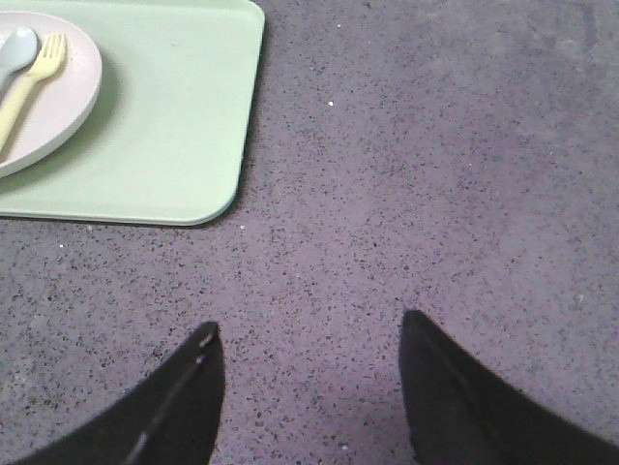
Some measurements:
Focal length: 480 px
### Move the plate located at (x=65, y=97), not the camera: which way, horizontally, gets it centred in the image?
right

### Express, in the camera's frame, the shift needed to bring the small yellow plastic fork located at (x=52, y=53) to the location of the plate located at (x=65, y=97): left/right, up/down, forward/back. Use cm.
right: 2.4 cm, down: 4.5 cm, back: 2.4 cm

